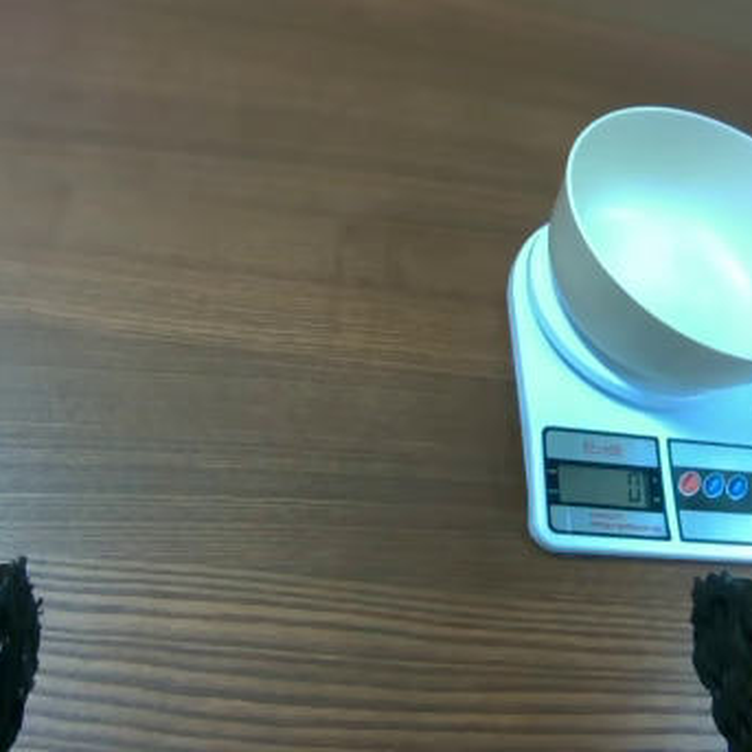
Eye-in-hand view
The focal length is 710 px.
**Question:** What's the along-axis gap between the gripper tips and the white bowl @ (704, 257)?
**Answer:** 34.3cm.

**Question:** To center the gripper on the small white scale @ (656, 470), go left or right?
**Answer:** Right.

**Question:** Measured only along the gripper's pointing direction, how far away from the fingertips is the small white scale?
**Answer:** 24.2cm.

**Question:** Right or left: which way to slide the gripper toward the white bowl?
**Answer:** Right.

